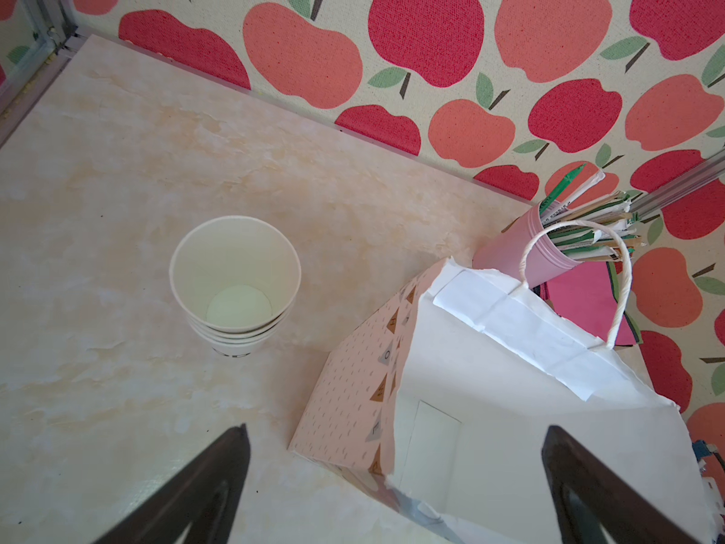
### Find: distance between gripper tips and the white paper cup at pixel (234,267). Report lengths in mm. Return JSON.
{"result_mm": 254}

